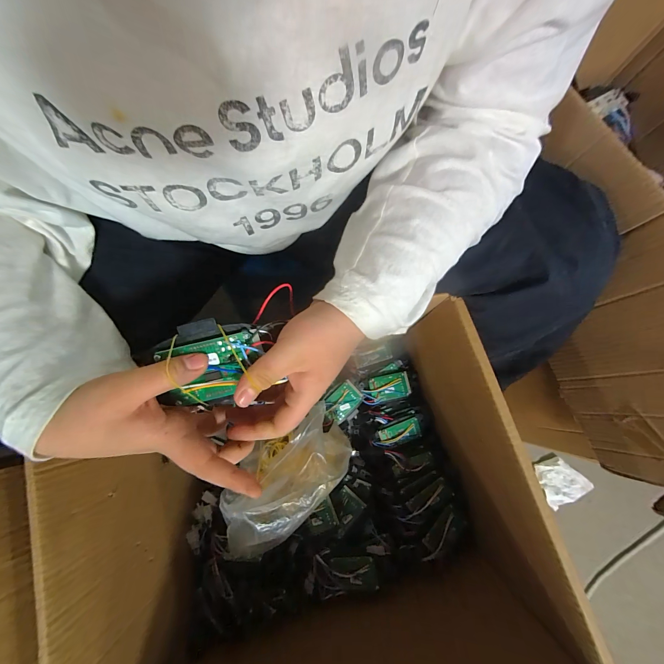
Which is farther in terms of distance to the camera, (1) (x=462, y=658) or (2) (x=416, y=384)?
(2) (x=416, y=384)

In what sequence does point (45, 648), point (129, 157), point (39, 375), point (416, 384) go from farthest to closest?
point (416, 384) > point (45, 648) > point (39, 375) > point (129, 157)

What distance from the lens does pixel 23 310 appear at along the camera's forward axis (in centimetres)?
21.5

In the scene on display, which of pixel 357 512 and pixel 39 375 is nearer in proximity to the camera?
pixel 39 375

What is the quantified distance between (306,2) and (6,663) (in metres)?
0.57

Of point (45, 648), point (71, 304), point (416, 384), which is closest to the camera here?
point (71, 304)

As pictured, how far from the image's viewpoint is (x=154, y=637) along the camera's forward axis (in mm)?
388

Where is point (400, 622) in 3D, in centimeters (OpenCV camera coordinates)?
(10.7, 45.1, 44.6)

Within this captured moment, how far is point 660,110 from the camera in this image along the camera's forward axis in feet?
1.79

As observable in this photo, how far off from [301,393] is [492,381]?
0.733 ft

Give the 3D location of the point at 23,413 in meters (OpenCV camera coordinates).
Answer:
(-0.198, 0.052, 0.184)

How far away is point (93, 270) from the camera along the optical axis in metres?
0.29

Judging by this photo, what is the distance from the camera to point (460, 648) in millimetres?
391

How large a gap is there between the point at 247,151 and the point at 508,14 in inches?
6.97

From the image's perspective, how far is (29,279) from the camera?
0.23 metres

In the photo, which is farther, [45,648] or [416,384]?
[416,384]

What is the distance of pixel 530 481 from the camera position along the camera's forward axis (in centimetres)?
29.3

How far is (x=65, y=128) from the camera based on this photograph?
16.0 centimetres

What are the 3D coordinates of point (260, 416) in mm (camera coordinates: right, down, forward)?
(-63, 74, 253)

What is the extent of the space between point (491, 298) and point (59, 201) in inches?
15.90

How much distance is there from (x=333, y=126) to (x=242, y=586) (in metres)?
0.65

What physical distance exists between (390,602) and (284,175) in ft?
2.04

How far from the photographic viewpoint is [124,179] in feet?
0.63
